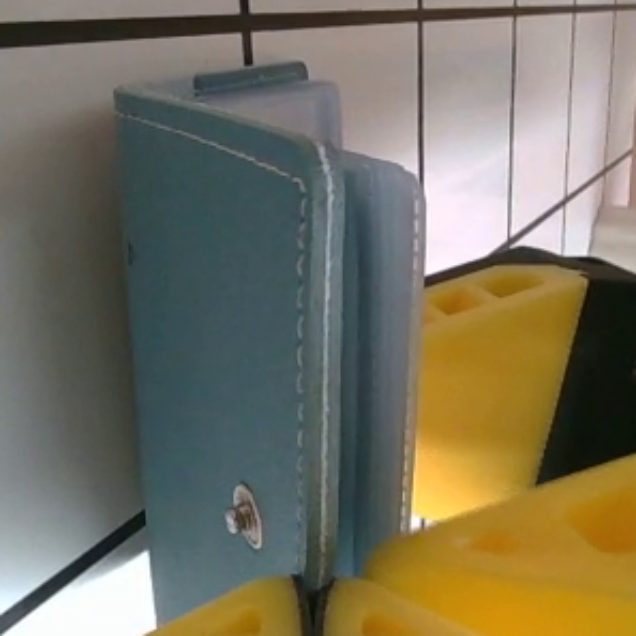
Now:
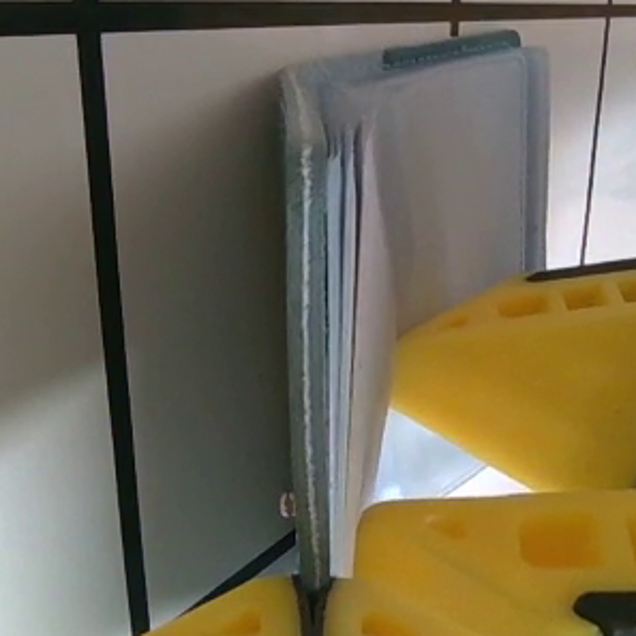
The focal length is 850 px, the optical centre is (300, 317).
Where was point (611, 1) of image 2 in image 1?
[422, 5]
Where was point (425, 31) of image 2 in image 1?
[218, 50]
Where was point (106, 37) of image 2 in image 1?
out of view
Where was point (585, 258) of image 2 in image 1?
[427, 250]
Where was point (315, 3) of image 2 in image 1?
[87, 20]
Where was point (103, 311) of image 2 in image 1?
out of view
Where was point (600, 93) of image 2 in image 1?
[423, 93]
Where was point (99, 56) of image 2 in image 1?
out of view
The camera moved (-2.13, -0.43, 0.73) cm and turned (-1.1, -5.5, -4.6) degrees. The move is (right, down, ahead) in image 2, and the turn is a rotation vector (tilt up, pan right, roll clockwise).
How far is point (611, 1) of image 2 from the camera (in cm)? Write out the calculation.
In image 1: (422, 5)
Lens distortion: small
With the camera's turn undone = (422, 5) rotated by (1.1, 5.5, 4.6) degrees = (534, -6)
Disparity in x = 534 - 611 = -77 px
Pixels from centre = 534 - 300 = 234 px
Depth = (focal length · move right - pixels from centre · move ahead) / disparity = (850 · (-2.13) - 234 · 0.73) / (-77) = (-1810.5 - 170.82) / (-77) = -1981.32 / (-77) = 25.7 cm
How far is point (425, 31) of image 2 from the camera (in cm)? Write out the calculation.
In image 1: (218, 50)
Lens distortion: small
With the camera's turn undone = (218, 50) rotated by (1.1, 5.5, 4.6) degrees = (322, 30)
Disparity in x = 322 - 425 = -103 px
Pixels from centre = 322 - 300 = 22 px
Depth = (focal length · move right - pixels from centre · move ahead) / disparity = (850 · (-2.13) - 22 · 0.73) / (-103) = (-1810.5 - 16.06) / (-103) = -1826.56 / (-103) = 17.7 cm
